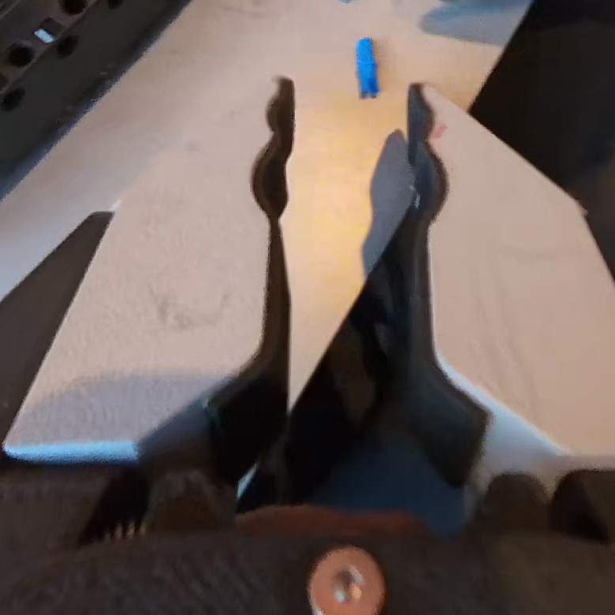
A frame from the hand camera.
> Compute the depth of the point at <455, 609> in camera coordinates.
~5.5 cm
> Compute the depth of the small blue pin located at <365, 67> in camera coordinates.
~16.0 cm
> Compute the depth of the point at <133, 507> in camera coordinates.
~7.3 cm
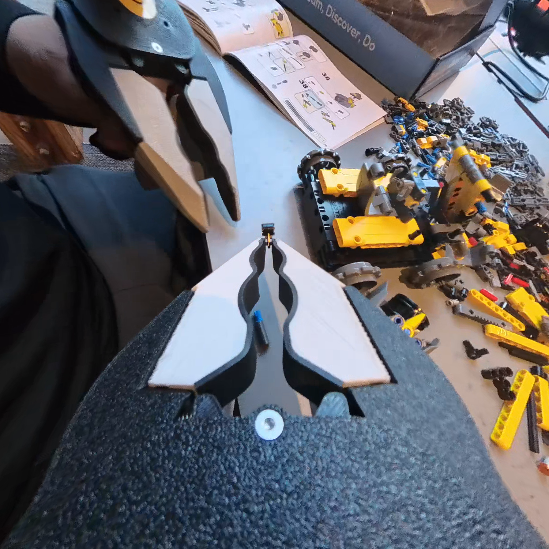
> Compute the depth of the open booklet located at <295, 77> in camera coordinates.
~29.3 cm
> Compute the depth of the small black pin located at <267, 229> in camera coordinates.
~14.9 cm
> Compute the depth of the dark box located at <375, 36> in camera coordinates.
~32.3 cm
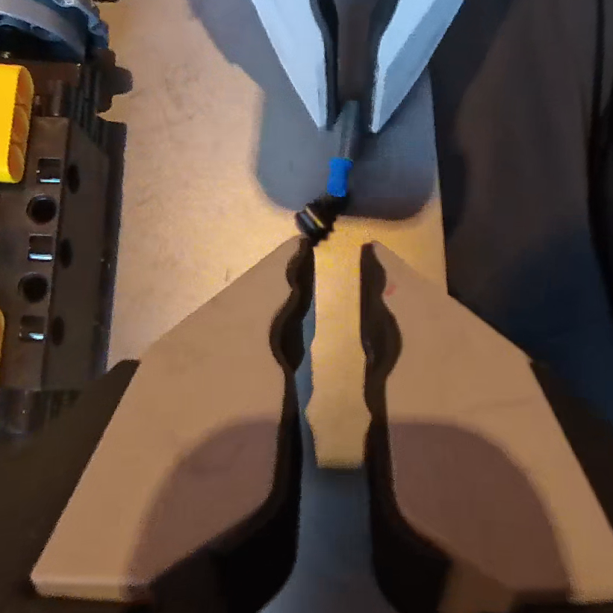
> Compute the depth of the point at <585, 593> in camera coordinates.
~6.2 cm
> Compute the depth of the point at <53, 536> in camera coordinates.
~7.1 cm
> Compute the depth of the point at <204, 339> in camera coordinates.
~10.0 cm
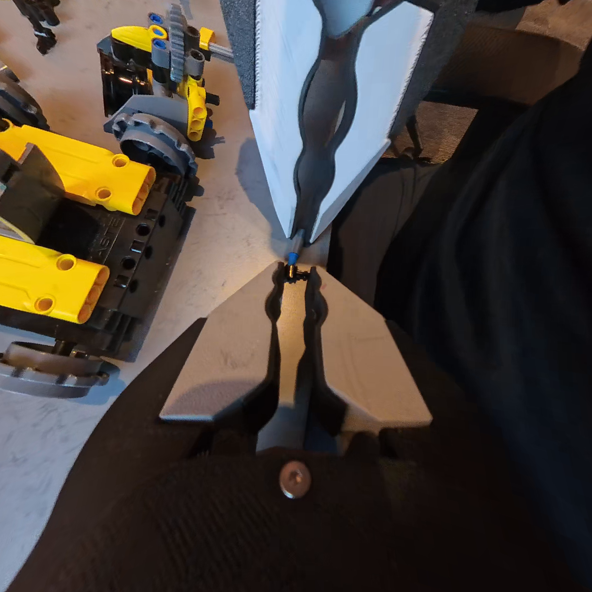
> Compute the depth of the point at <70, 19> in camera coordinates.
~17.4 cm
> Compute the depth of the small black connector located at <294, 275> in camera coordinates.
~14.9 cm
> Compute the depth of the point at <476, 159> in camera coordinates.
~24.1 cm
